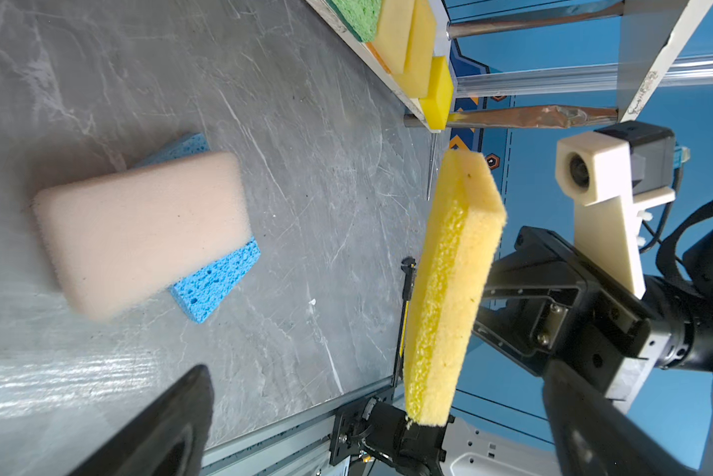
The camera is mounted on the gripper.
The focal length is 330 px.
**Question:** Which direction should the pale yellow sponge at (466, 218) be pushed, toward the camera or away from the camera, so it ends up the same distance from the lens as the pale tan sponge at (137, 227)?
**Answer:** away from the camera

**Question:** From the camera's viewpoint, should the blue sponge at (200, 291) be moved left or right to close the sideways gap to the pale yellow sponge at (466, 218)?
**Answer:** right

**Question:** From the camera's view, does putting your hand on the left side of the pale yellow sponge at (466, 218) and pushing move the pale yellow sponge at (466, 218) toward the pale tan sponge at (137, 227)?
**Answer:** no

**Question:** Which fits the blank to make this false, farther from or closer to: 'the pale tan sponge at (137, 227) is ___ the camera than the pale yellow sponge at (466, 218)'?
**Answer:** closer to

